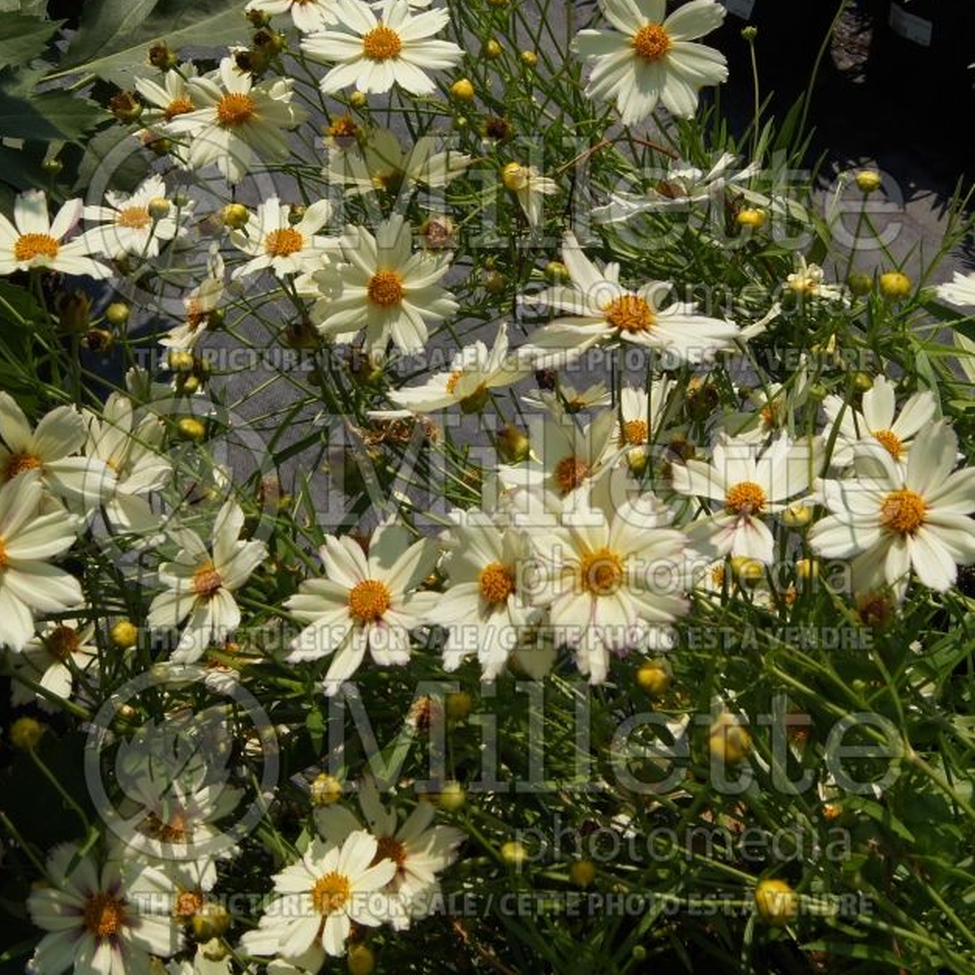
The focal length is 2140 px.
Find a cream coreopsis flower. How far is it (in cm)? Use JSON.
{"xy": [620, 316], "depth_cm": 53.3}
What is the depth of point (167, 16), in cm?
72.2
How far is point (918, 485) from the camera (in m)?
0.514
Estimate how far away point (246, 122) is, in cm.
60.4
